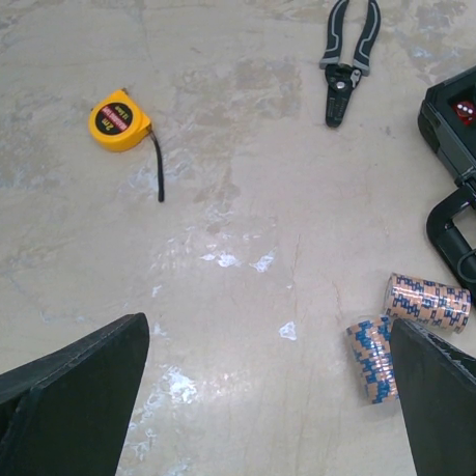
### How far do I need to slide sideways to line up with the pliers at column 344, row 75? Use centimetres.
Right 6.6 centimetres

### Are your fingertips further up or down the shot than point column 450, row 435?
Up

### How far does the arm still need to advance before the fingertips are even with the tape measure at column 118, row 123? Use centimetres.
33.0 centimetres

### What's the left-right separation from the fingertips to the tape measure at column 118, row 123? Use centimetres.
Left 17.3 centimetres

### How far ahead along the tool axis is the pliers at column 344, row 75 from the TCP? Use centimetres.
38.9 centimetres

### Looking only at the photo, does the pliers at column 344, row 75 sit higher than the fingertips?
Yes

